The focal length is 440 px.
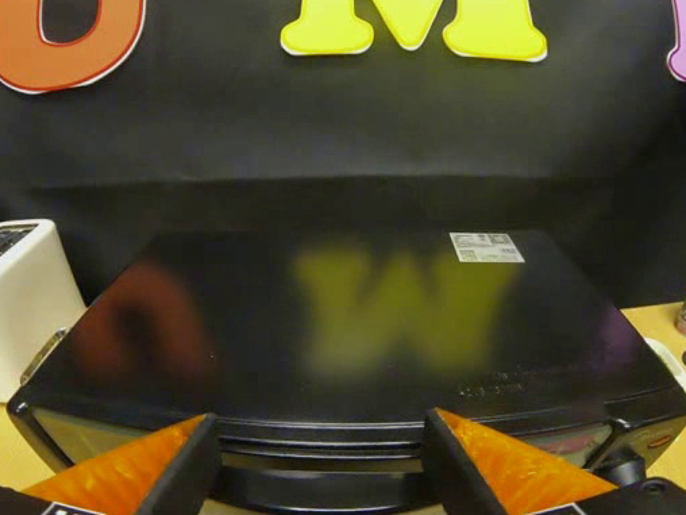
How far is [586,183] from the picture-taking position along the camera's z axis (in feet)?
1.732

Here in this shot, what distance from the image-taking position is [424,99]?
0.477 meters

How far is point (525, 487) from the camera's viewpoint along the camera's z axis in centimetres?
8.9

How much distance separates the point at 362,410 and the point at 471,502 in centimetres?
6.8

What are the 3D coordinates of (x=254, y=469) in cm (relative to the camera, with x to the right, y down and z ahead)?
(-3.5, 9.7, 15.2)

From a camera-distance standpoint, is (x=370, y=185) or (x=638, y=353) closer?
(x=638, y=353)

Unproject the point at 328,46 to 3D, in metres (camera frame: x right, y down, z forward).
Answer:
(-0.015, -0.277, 0.447)

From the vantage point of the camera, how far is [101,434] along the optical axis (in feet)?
0.465

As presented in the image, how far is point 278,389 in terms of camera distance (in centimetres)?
16.4

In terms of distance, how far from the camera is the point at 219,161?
49.7cm

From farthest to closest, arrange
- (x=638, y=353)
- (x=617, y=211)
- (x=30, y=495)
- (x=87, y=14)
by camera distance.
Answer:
1. (x=617, y=211)
2. (x=87, y=14)
3. (x=638, y=353)
4. (x=30, y=495)

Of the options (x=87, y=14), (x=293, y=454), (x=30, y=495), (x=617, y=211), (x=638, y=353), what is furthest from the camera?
(x=617, y=211)

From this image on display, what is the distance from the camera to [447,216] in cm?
54.3

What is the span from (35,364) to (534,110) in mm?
671

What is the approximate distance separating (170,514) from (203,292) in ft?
0.518

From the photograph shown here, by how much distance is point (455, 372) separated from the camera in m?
0.172

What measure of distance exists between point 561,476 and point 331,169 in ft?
1.524

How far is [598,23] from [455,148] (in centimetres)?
29.7

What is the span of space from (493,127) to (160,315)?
1.496 feet

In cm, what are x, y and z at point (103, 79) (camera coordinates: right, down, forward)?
(-30.0, -25.2, 43.8)

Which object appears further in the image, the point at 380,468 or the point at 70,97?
the point at 70,97

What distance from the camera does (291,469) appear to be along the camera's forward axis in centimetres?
14.0

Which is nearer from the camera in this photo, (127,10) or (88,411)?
(88,411)
